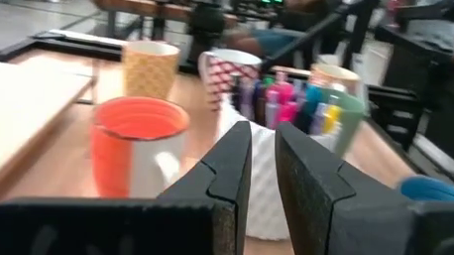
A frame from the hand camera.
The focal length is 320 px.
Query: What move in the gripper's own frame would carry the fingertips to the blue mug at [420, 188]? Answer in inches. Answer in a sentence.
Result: Shift 6.1 in to the right, 5.3 in down and 5.6 in forward.
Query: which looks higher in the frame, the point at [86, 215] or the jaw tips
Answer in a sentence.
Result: In the frame, the jaw tips appear higher than the point at [86, 215].
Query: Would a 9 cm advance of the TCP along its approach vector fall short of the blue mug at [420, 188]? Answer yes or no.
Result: Yes.
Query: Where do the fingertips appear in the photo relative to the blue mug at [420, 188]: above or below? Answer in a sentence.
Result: The fingertips appear above the blue mug at [420, 188] in the photo.
